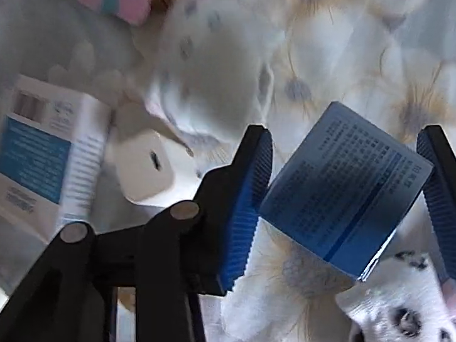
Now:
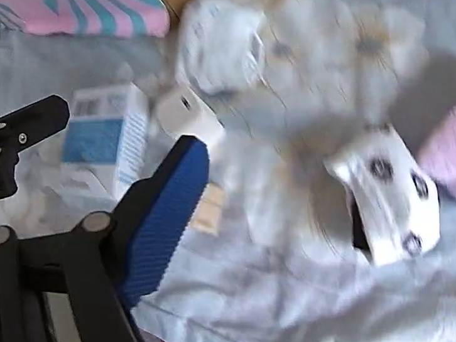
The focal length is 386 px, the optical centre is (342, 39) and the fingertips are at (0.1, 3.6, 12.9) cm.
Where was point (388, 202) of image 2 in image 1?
out of view
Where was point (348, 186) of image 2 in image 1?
[359, 326]
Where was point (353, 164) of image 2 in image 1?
[374, 307]
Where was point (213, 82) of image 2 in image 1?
[196, 125]
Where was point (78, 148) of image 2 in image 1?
[15, 161]
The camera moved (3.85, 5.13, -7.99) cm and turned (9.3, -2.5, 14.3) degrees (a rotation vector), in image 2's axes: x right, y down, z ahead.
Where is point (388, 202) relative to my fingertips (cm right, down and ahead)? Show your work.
Match in image 1: out of view, so can't triangulate
Depth by eye: about 16.5 cm
Right of the camera: about 2.1 cm
Down from the camera: about 7.5 cm
Offset = (right, down, depth) - fingertips = (2.1, 7.5, 16.5) - (0.1, 3.6, 12.9) = (2.0, 3.9, 3.6) cm
Would the fingertips close on that exact spot? no
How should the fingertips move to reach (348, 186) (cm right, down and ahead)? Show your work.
Match in image 1: (359, 326)
Lens distortion: too large to triangulate
Depth by eye: about 17.9 cm
Right of the camera: about 0.3 cm
Down from the camera: about 7.2 cm
Offset = (right, down, depth) - fingertips = (0.3, 7.2, 17.9) - (0.1, 3.6, 12.9) = (0.2, 3.6, 5.0) cm
Would the fingertips close on that exact spot? no
